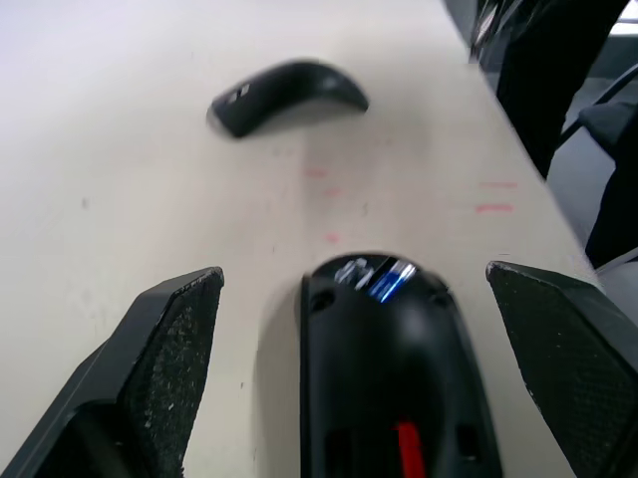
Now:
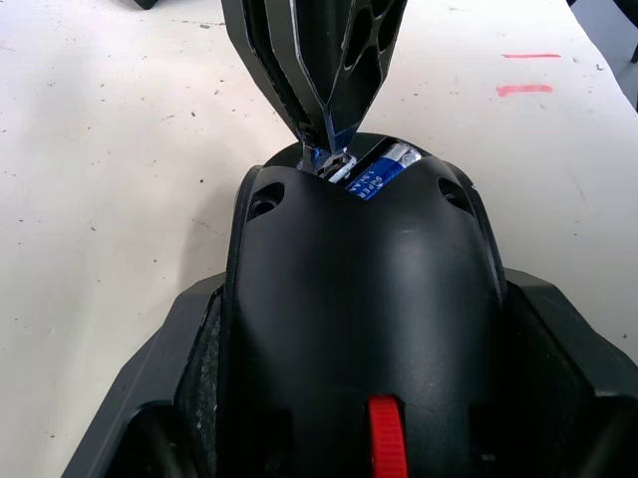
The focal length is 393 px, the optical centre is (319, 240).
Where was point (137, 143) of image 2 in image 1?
[234, 226]
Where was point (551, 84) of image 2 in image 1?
[510, 202]
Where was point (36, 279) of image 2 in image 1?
hidden
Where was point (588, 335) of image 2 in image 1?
on the gripper
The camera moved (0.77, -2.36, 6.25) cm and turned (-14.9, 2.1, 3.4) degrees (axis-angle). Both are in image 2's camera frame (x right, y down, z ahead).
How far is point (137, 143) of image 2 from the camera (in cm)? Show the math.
In image 1: (234, 226)
Lens distortion: small
With the camera's turn undone = (234, 226) rotated by (14.9, -2.1, -3.4) degrees = (211, 126)
Disparity in x = 211 − 137 = 74 px
Pixels from centre = 211 − 319 = -108 px
Depth = (focal length × move right − pixels from centre × move ahead) / disparity = (393 × 0.77 − (-108) × 6.25) / 74 = (302.61 − (-675)) / 74 = 977.61 / 74 = 13.2 cm
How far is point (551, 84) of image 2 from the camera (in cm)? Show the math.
In image 1: (510, 202)
Lens distortion: small
With the camera's turn undone = (510, 202) rotated by (14.9, -2.1, -3.4) degrees = (498, 84)
Disparity in x = 498 − 551 = -53 px
Pixels from centre = 498 − 319 = 179 px
Depth = (focal length × move right − pixels from centre × move ahead) / disparity = (393 × 0.77 − 179 × 6.25) / (-53) = (302.61 − 1118.75) / (-53) = -816.14 / (-53) = 15.4 cm
